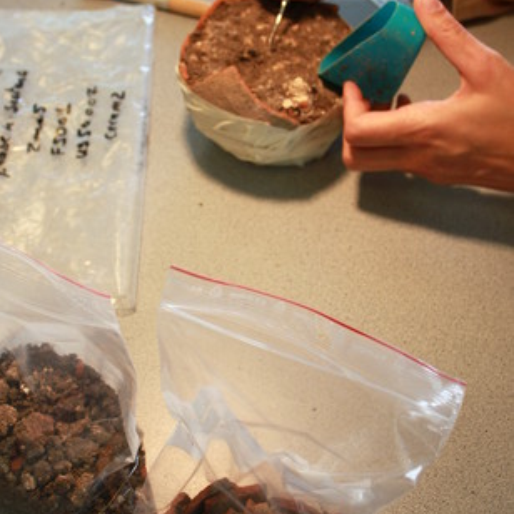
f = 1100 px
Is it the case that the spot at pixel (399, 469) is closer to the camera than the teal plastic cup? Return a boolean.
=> true
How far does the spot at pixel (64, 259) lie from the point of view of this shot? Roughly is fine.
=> around 64 cm
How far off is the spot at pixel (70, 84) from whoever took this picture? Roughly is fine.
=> around 73 cm
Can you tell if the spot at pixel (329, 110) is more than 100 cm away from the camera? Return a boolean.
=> false
